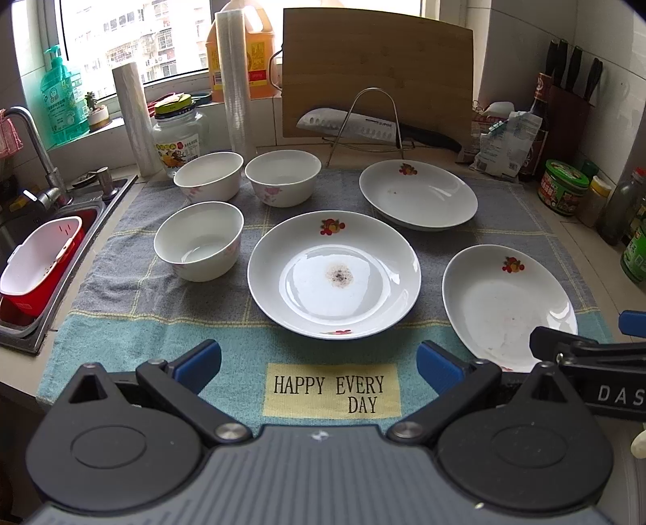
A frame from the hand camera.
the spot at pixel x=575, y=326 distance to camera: 0.24m.
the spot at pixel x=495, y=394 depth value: 0.08m.
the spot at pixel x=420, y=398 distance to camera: 0.24m.
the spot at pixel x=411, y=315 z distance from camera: 0.30m.
